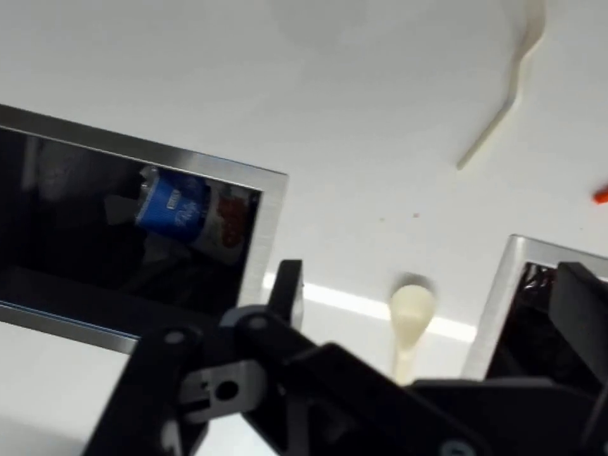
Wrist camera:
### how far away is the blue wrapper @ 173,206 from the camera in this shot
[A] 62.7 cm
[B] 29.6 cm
[A]

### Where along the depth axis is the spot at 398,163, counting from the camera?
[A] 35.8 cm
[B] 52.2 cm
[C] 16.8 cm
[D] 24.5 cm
[A]

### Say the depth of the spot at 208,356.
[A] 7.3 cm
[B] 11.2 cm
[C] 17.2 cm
[B]

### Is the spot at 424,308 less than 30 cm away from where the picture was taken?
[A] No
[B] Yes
[A]

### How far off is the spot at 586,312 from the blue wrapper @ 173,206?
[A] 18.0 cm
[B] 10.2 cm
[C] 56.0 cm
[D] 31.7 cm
[C]

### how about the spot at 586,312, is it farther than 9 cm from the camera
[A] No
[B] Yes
[B]

